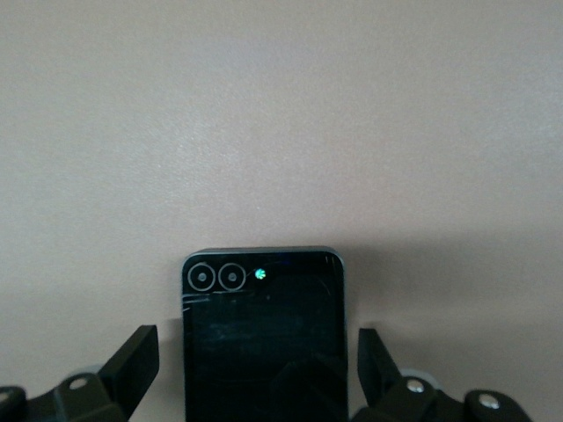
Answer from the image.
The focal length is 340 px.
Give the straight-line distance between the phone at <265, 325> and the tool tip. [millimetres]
19 millimetres

